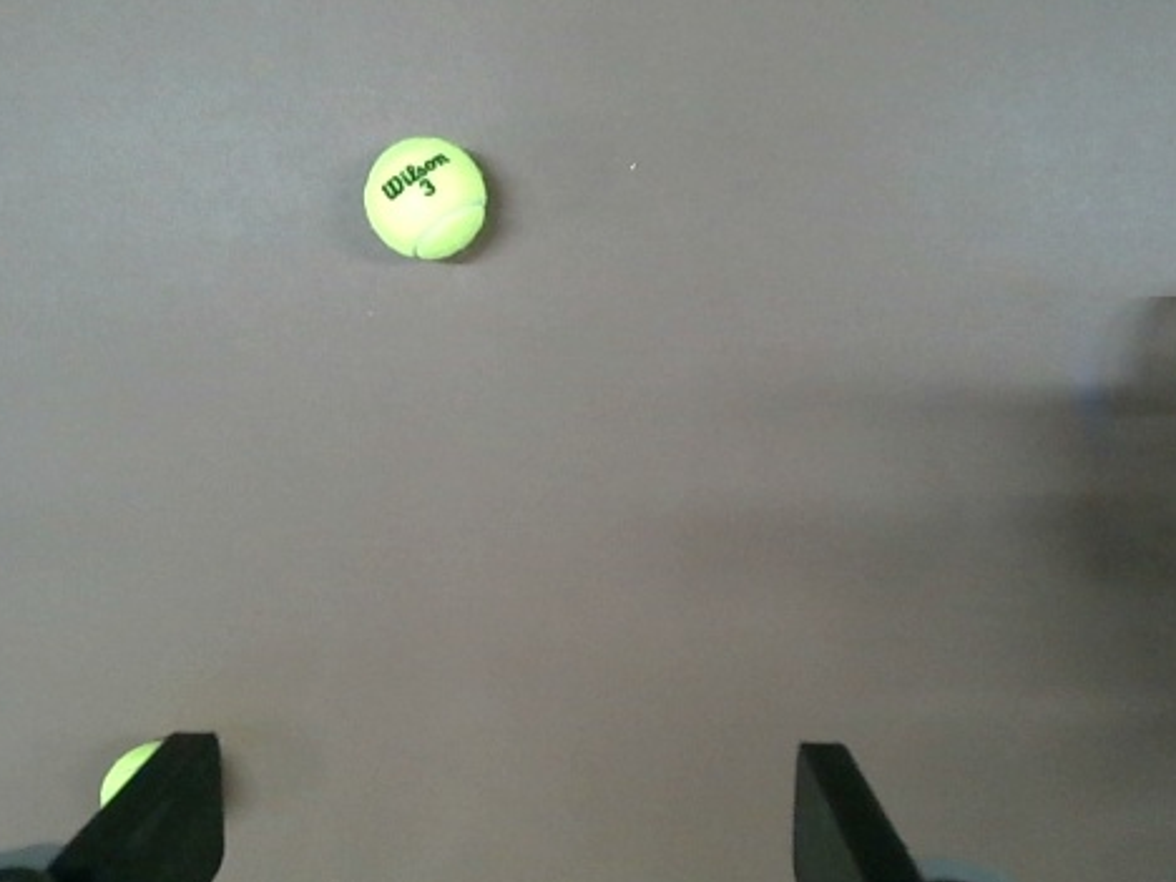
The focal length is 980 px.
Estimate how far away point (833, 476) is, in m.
0.614
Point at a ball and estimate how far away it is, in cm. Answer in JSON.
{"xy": [425, 197], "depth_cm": 53.1}
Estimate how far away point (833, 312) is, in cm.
59.7
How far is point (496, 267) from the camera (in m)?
0.596
